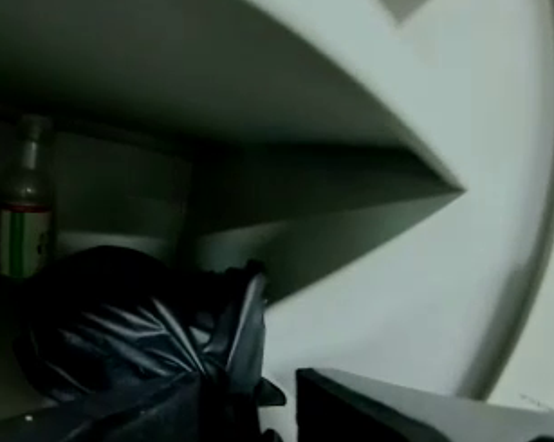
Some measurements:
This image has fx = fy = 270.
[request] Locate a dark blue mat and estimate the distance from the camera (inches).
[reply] I'd need a view that shows the dark blue mat, and this one doesn't.
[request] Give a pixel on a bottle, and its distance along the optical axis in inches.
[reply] (22,204), 8.2 inches
